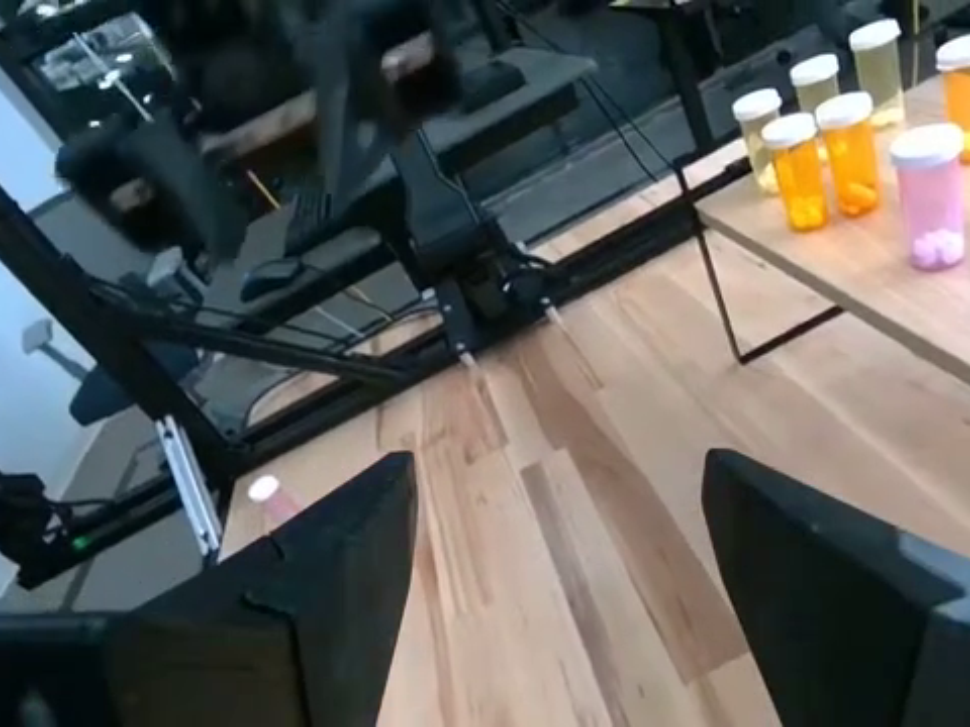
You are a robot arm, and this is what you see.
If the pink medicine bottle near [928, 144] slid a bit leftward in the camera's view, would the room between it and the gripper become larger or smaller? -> smaller
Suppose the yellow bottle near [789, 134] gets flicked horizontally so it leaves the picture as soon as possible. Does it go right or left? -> right
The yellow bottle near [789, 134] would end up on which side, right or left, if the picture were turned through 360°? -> right
